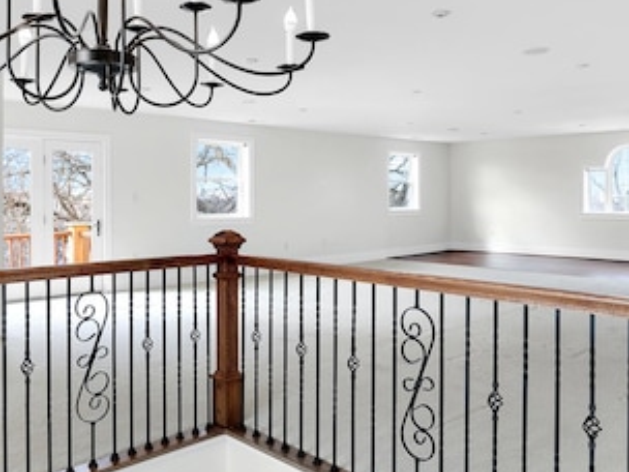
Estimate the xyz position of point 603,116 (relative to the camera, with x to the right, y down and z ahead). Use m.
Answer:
(4.32, -1.81, 8.85)

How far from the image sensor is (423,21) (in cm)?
401

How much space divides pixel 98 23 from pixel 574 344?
4.73 metres

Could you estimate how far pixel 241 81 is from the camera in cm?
585

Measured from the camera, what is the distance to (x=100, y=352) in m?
4.89

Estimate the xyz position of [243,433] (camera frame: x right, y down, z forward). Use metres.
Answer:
(-0.38, 1.04, 3.19)

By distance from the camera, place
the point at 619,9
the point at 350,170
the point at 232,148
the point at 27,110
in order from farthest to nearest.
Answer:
the point at 350,170
the point at 232,148
the point at 27,110
the point at 619,9

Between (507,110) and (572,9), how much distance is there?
4.44 m

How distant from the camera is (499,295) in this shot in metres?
2.16

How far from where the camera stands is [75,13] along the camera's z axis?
3767 mm

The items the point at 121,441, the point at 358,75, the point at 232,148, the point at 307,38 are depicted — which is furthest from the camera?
the point at 232,148

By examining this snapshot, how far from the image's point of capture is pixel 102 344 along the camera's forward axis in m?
5.20

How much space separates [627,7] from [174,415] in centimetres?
380

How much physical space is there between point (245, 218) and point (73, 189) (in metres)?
2.80

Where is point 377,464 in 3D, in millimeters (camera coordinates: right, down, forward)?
(300, 1090, 2916)

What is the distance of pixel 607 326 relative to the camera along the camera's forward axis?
5895 mm

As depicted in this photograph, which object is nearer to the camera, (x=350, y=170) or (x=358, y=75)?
(x=358, y=75)

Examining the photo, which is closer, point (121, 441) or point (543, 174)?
point (121, 441)

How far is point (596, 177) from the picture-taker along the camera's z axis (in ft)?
37.7

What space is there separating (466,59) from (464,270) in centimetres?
526

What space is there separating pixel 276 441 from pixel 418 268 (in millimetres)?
7347

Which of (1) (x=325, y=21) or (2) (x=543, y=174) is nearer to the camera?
(1) (x=325, y=21)

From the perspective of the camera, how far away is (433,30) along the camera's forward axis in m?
4.22
